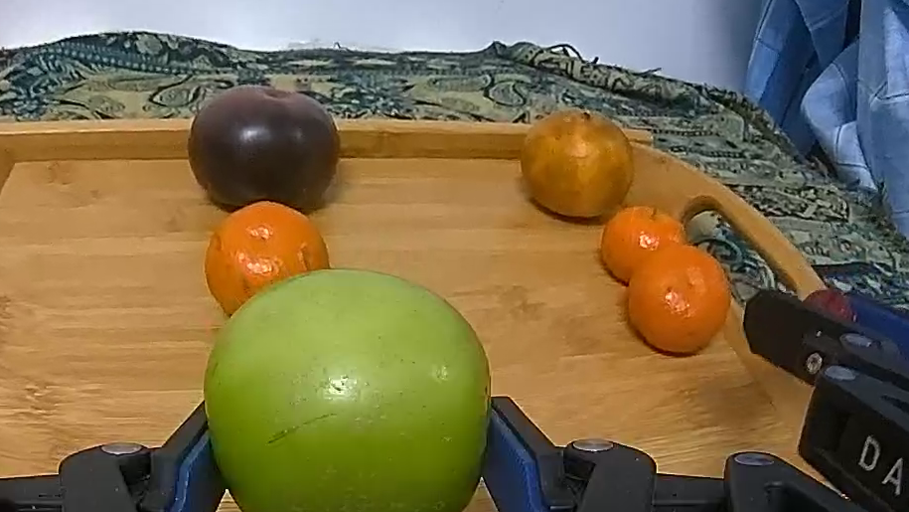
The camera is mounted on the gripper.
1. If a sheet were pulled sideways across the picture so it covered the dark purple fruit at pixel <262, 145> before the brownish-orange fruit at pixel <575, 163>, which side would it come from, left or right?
left
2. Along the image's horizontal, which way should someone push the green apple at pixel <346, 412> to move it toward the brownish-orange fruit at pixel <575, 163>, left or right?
right
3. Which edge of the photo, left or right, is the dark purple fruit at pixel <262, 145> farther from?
right
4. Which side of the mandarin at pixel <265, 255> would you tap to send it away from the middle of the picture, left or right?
right
